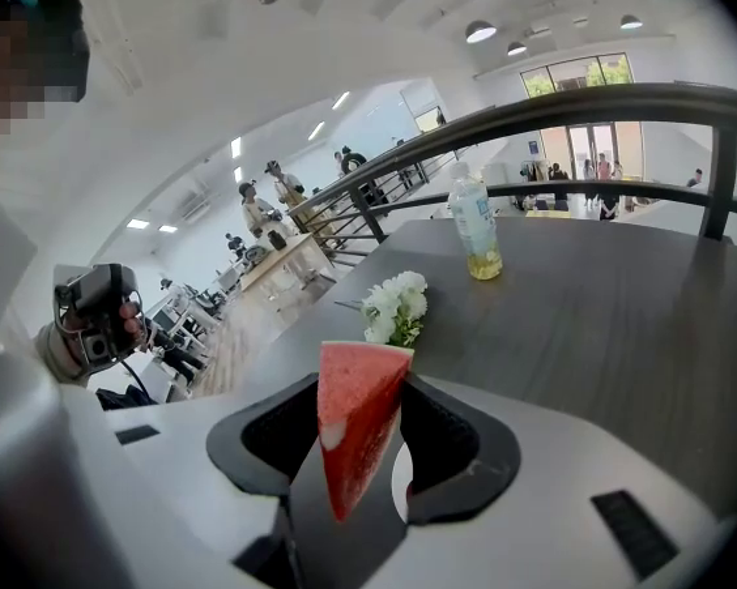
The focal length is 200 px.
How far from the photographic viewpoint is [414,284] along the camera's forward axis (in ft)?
1.25

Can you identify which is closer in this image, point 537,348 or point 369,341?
point 537,348

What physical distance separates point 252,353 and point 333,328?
8.354 feet

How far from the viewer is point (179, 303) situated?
11.818 feet

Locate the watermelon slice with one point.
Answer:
(358, 418)

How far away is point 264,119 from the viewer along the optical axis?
1.68 metres

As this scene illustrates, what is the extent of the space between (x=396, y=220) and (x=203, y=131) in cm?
295.5

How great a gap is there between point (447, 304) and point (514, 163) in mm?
7311

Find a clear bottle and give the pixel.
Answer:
(476, 226)

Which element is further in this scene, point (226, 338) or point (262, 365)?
point (226, 338)

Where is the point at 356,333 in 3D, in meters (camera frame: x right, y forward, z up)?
(-0.028, 0.439, -0.088)

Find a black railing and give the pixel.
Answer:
(571, 102)

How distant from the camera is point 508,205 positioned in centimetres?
523.0

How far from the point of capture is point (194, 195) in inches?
173.12

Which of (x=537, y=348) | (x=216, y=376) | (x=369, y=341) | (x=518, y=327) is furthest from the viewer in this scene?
(x=216, y=376)

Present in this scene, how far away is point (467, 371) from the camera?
0.26m

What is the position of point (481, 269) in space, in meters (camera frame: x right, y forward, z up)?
(0.213, 0.342, 0.045)

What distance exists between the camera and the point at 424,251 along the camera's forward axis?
1.767 feet

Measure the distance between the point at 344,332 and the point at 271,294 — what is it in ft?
10.91

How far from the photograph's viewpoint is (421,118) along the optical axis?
3652 mm
